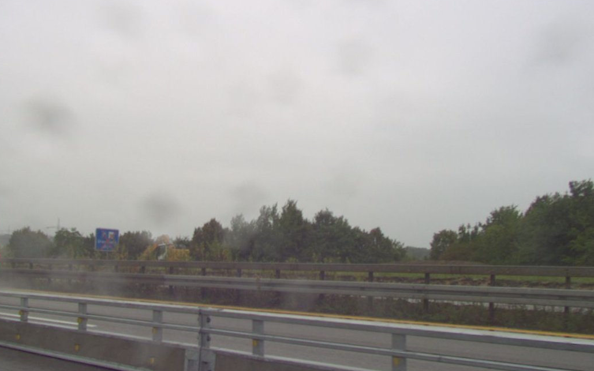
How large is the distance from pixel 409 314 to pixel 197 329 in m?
4.60

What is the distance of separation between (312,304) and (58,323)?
6036 millimetres

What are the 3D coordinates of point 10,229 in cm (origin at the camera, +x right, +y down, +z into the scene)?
(-986, 143, 1868)

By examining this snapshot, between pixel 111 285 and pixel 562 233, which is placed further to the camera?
pixel 562 233

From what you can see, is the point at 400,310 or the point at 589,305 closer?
the point at 589,305

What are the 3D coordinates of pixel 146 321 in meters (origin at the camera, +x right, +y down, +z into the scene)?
(-3.10, 2.71, 11.39)

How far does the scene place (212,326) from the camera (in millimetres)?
10534

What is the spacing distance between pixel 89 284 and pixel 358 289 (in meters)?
11.1

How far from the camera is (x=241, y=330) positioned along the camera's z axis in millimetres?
10106

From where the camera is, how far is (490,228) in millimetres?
72370

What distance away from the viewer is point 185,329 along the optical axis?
33.7ft

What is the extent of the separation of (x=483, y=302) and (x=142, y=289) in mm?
9919

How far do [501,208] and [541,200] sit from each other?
53.6 ft

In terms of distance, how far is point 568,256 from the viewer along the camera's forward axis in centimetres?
5337

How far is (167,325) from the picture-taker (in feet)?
35.2

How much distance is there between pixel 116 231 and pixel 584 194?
4262cm

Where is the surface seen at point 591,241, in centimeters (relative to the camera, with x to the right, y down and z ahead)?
(2388, 466, 5112)

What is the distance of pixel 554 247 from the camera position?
55501 mm

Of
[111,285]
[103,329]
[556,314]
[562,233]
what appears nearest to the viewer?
[103,329]

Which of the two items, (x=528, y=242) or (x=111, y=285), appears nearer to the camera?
(x=111, y=285)

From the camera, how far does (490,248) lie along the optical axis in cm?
6976

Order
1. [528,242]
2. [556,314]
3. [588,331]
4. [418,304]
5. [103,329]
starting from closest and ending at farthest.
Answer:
[103,329] < [588,331] < [556,314] < [418,304] < [528,242]

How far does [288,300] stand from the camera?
578 inches
